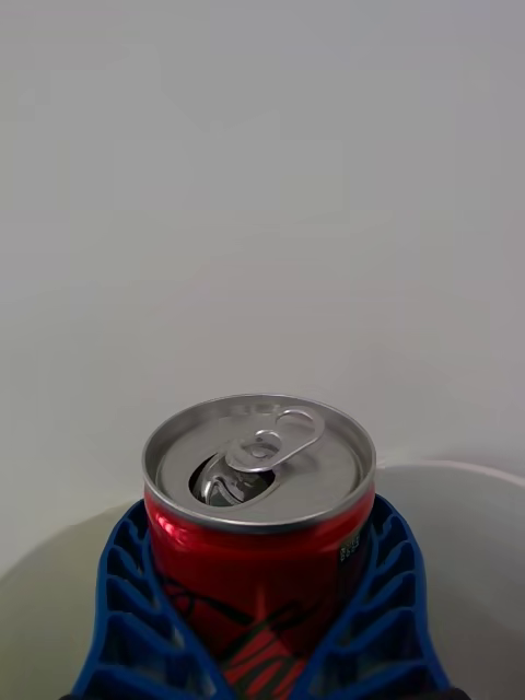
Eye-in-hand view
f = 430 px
**How far back from the lens is point <260, 316> (centimeters)? Reply in plain English.**
It's 30.0 centimetres away.

**What's the camera's distance to point <477, 455> (centimeters)? Reply in plain English.**
Maybe 29.7 centimetres.

**how far point <502, 191> from point <500, 67>
Answer in centimeters. Reply in plain English.**
Straight line: 7.6 centimetres.

**Point <477, 455> and point <260, 316>: distance (centimeters)? Reply in plain English.**
Just about 17.9 centimetres.

**distance camera point <502, 191>
Answer in centimeters. Reply in plain English.**
Maybe 26.6 centimetres.

